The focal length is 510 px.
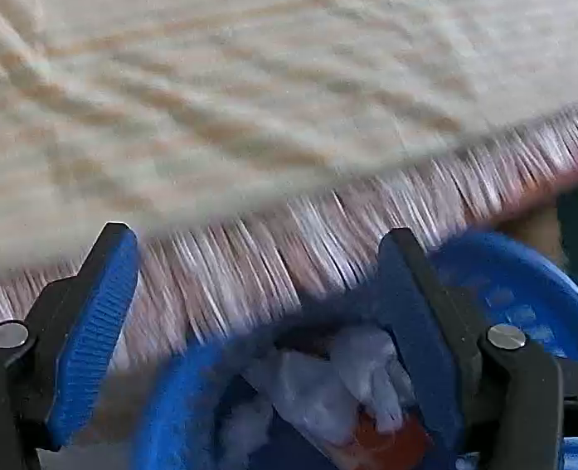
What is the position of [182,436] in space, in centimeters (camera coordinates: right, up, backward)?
(-5.3, -11.0, -25.5)

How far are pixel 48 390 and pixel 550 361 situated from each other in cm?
7.7

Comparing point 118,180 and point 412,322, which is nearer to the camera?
point 412,322

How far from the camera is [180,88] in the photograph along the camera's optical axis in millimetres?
186

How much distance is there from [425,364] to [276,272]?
95 mm

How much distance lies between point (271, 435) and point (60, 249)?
309mm

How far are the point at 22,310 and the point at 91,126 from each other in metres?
0.073

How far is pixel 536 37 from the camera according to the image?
22.0 cm

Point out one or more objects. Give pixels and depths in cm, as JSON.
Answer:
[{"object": "striped cream blanket", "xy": [211, 46], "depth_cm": 19.3}]

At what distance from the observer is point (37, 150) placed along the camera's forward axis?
173mm

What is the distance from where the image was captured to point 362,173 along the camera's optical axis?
188 mm

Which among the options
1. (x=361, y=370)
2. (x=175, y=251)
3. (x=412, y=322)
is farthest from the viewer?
(x=361, y=370)

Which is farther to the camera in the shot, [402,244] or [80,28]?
[80,28]

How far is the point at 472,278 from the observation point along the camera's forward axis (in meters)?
0.268

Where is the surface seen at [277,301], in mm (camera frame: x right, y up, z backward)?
(-4, -23, -175)

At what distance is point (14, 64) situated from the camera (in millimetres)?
178

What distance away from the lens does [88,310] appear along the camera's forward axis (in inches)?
3.40

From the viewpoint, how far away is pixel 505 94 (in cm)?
20.6
